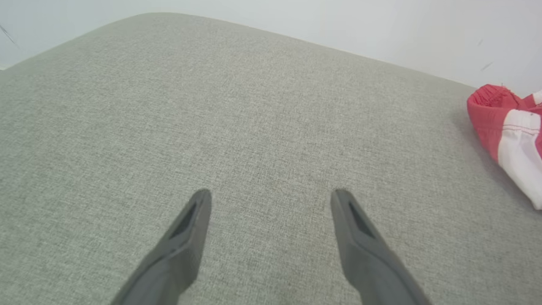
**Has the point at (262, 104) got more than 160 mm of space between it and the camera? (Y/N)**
Y

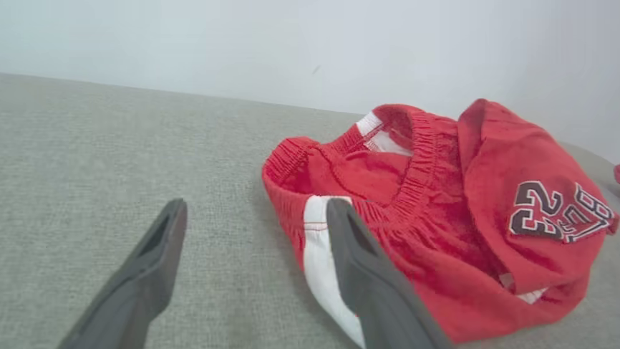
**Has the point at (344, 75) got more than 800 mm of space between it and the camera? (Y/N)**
N

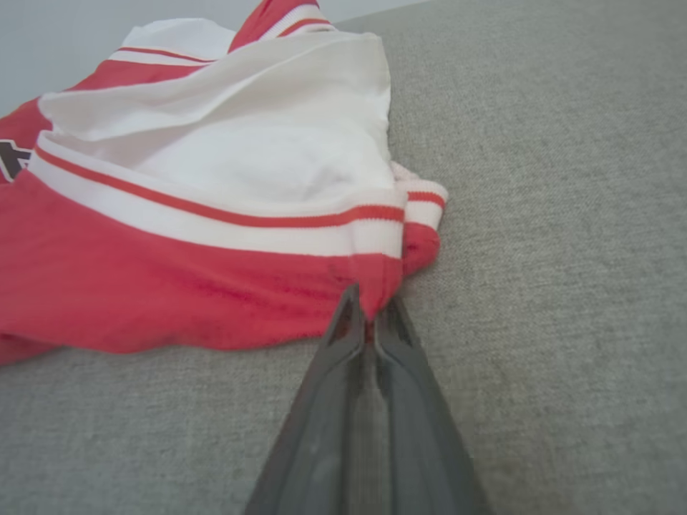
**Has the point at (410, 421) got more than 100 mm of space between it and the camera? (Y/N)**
N

